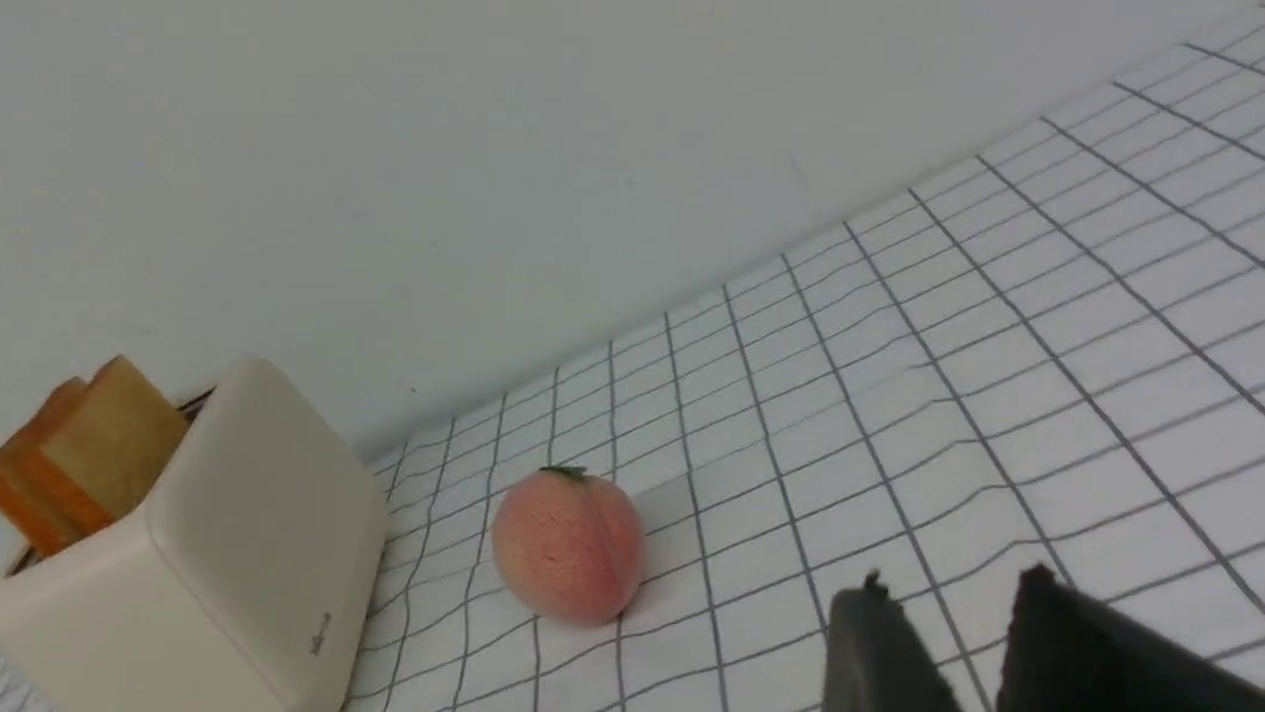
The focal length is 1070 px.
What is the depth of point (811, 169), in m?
0.762
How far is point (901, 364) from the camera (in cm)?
57.1
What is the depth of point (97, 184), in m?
0.798
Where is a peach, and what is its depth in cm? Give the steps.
Position in the image: (566, 531)
Edges: (498, 509), (640, 580)
Apparent span = sqrt((640 - 498)^2 + (580 - 509)^2) = 159 px
Actual span: about 7.5 cm
Distance = focal length * actual span / apparent span = 1070 * 7.5 / 159 = 50.5 cm
